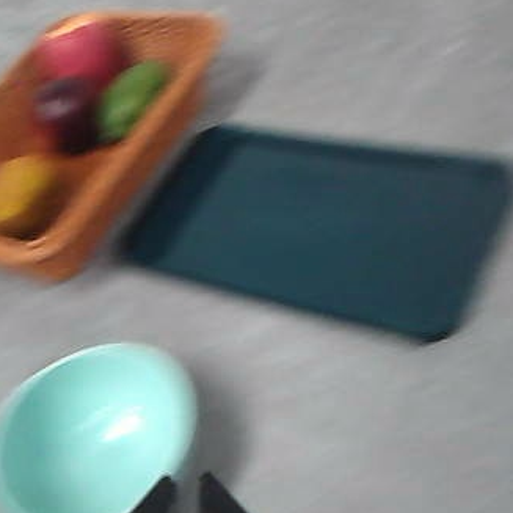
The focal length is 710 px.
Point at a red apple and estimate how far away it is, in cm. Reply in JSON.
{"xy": [82, 47], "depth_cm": 63.3}
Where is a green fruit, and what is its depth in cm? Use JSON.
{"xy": [137, 87], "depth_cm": 59.3}
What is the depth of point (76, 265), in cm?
55.5
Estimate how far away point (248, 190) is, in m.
0.567
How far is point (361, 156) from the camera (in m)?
0.556
